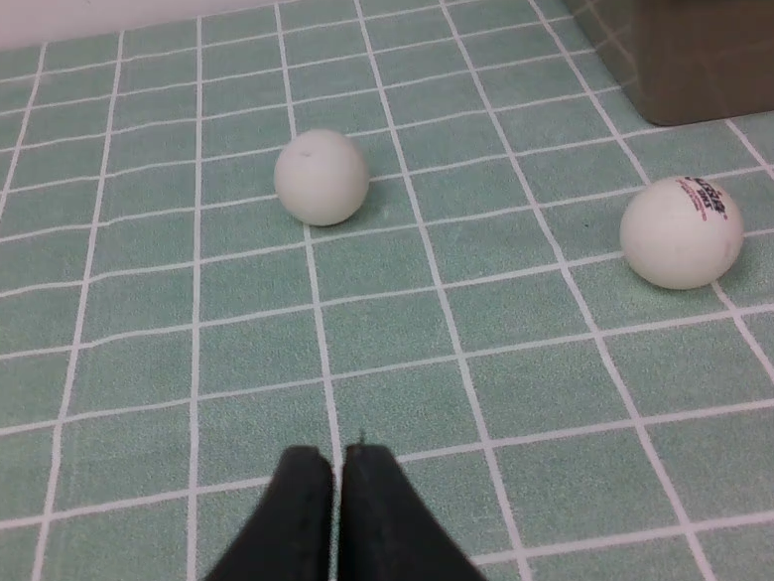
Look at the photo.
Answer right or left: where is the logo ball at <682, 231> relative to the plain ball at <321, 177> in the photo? right
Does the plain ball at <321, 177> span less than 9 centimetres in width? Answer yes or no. Yes.
